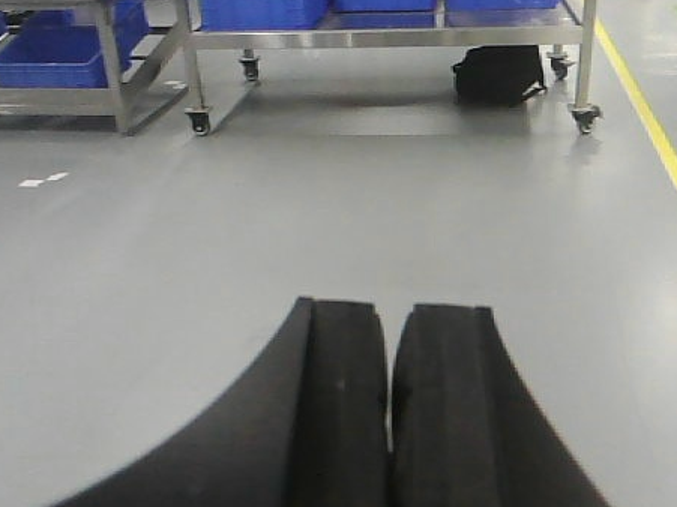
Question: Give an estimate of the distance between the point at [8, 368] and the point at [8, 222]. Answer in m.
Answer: approx. 0.67 m

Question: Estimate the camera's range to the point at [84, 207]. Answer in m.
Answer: approx. 2.24 m

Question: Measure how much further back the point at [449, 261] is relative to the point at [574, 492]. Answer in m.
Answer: approx. 1.83 m

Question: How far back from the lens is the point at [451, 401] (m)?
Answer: approx. 0.09 m

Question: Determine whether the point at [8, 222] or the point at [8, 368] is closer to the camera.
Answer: the point at [8, 368]

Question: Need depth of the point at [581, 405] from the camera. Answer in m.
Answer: approx. 1.50 m

